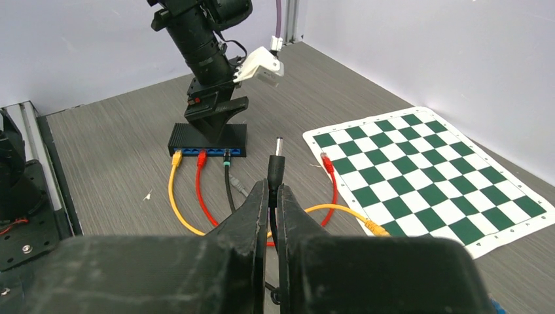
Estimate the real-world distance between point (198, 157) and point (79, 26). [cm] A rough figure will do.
The distance is about 40 centimeters.

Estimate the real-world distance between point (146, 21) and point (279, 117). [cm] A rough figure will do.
The distance is about 39 centimeters.

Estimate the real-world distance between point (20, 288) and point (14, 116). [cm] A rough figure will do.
The distance is about 41 centimeters.

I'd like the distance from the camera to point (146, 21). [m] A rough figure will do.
About 0.66 meters from the camera.

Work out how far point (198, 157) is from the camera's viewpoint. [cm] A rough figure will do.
Looks like 50 centimeters.

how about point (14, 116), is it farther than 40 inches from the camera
No.

